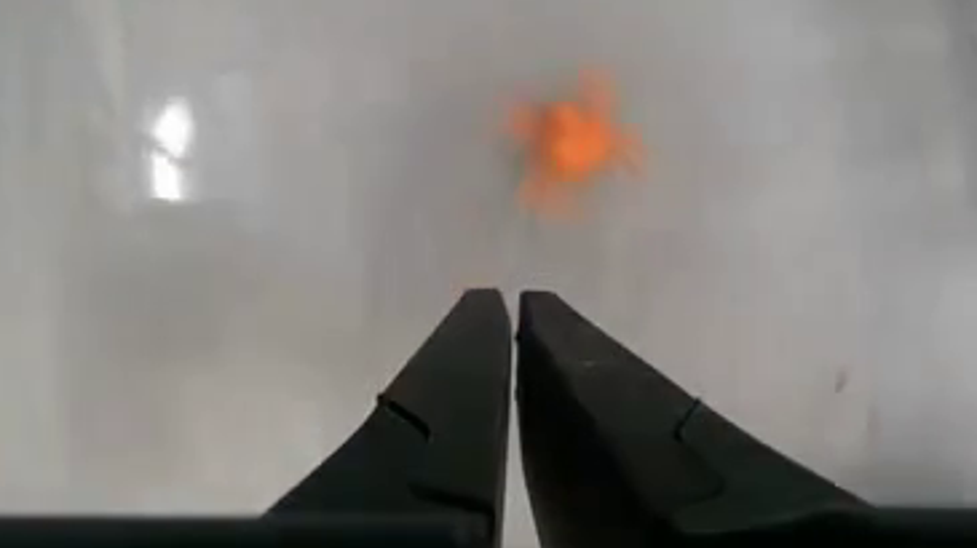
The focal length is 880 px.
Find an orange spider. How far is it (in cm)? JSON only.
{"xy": [576, 145], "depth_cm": 19.0}
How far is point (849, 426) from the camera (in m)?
0.200
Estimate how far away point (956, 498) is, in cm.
20.4
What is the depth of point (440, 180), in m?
0.186
